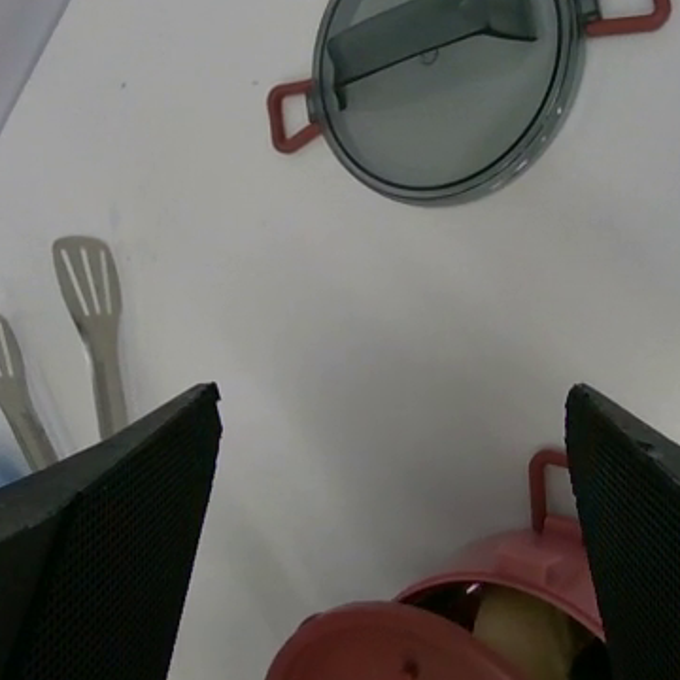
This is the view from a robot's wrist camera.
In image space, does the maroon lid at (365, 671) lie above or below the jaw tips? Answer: Below.
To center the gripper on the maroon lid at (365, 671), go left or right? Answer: Left.
